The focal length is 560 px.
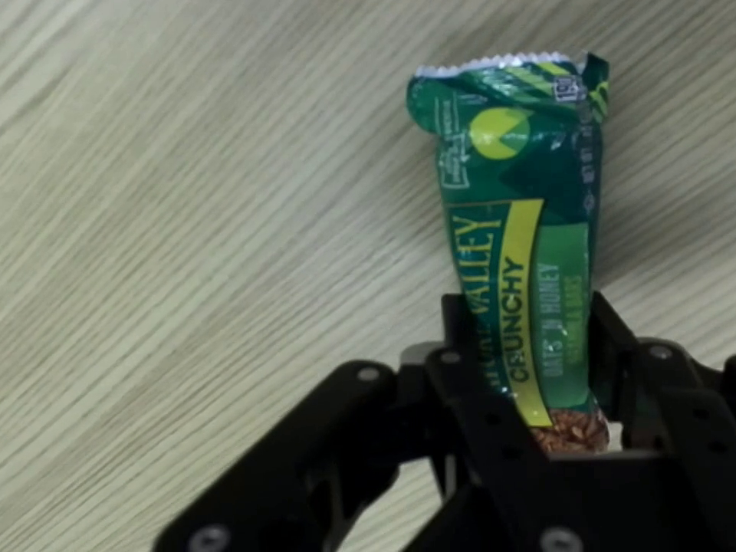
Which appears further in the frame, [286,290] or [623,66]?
[286,290]

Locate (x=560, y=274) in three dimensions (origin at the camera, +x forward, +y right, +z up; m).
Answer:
(0.138, 0.049, 0.000)

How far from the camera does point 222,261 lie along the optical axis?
0.20 m

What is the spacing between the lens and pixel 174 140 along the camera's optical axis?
191 millimetres

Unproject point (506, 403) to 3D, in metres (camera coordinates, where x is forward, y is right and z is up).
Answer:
(0.099, 0.025, -0.023)

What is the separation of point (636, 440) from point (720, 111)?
103mm

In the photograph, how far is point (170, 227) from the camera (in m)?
0.20

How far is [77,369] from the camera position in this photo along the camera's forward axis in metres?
0.24

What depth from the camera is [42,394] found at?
0.25 meters

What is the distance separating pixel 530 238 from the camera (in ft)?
0.44

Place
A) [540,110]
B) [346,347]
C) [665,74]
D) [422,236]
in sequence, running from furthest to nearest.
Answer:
1. [346,347]
2. [422,236]
3. [665,74]
4. [540,110]

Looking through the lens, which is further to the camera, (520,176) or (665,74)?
(665,74)

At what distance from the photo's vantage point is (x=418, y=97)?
131 mm

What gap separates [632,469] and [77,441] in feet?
0.78

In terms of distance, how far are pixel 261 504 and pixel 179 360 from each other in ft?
0.50

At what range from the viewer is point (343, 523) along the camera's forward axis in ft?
0.36

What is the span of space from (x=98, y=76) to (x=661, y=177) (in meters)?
0.18
